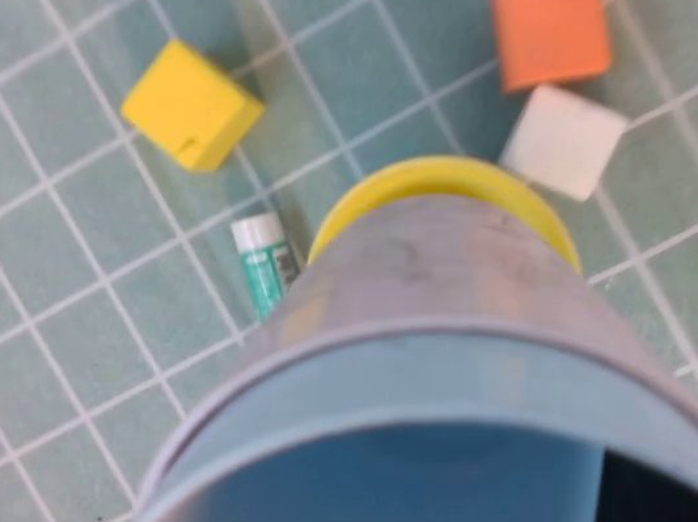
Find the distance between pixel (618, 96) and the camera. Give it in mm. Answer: It's 306 millimeters away.
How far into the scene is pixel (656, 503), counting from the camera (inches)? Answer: 3.6 inches, roughly.
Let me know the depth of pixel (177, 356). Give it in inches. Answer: It's roughly 13.3 inches from the lens.
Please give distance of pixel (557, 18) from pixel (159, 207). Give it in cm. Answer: It comes to 17.4 centimeters.
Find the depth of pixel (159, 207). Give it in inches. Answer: It's 13.1 inches away.
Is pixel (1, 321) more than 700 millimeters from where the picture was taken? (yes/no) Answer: no
